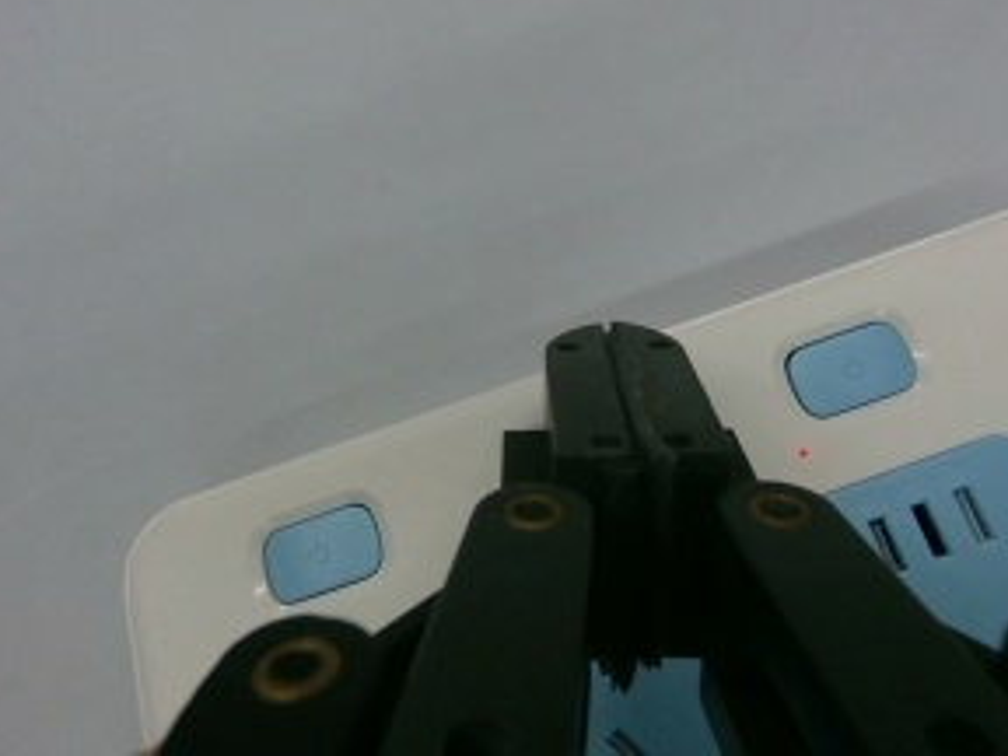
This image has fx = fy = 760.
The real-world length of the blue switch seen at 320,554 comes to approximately 1.7 cm.
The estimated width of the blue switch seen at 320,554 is 1.1 cm.
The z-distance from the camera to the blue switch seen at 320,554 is 11.4 cm.
